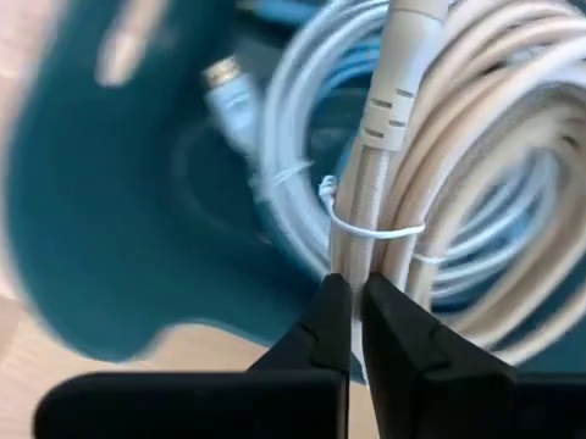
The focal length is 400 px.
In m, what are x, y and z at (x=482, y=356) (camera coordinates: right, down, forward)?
(0.030, 0.022, 0.060)

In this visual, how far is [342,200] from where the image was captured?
10.0 cm

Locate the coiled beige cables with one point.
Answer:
[496,159]

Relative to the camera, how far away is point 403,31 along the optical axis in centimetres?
8.2

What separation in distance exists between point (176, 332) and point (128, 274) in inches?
1.63

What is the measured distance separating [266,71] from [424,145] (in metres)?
0.118

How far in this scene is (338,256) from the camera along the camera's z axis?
0.104m

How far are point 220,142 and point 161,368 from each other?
0.429ft

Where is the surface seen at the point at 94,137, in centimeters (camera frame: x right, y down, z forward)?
(-9.8, -4.1, 19.9)

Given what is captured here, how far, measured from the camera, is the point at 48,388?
0.215 meters

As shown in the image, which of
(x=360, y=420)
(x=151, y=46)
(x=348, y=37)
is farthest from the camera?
(x=360, y=420)

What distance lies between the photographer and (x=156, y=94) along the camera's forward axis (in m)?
0.201

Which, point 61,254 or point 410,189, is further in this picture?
point 61,254

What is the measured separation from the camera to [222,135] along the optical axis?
20.7cm

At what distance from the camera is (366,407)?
25.7 centimetres

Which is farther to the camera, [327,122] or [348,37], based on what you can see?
[327,122]

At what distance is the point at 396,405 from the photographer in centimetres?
6.8
